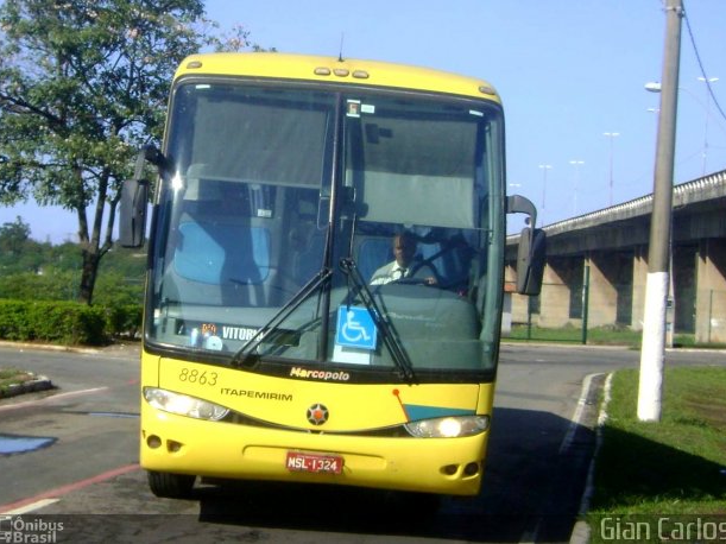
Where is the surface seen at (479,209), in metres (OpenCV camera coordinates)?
(0.86, -0.46, 7.80)

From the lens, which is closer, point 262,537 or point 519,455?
point 262,537

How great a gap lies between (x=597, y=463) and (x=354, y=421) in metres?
4.62

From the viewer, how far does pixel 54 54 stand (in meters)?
25.4

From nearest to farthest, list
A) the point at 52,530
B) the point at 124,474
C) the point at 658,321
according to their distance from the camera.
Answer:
the point at 52,530, the point at 124,474, the point at 658,321

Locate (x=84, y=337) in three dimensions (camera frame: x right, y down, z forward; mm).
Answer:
(-6659, 1579, 25326)

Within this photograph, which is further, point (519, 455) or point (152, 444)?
point (519, 455)

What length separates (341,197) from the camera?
7632mm

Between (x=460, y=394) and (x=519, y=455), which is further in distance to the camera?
(x=519, y=455)

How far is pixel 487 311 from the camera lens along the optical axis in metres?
7.61

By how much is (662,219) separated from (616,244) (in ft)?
131

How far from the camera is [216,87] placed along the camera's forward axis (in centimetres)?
790

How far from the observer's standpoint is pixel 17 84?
25209 mm

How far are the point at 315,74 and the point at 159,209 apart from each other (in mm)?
1538

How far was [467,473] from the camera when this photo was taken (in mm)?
7348

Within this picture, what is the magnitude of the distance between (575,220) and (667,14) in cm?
4428

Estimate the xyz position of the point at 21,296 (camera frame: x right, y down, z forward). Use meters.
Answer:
(-10.64, 0.76, 32.98)

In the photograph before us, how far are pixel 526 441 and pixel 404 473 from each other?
6.57 m

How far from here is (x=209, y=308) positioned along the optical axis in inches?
293

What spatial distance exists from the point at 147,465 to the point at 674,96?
1060cm

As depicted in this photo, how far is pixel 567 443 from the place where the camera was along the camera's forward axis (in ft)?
44.5

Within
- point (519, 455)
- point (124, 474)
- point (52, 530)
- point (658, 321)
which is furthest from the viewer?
point (658, 321)

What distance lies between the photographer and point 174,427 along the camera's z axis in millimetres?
7244
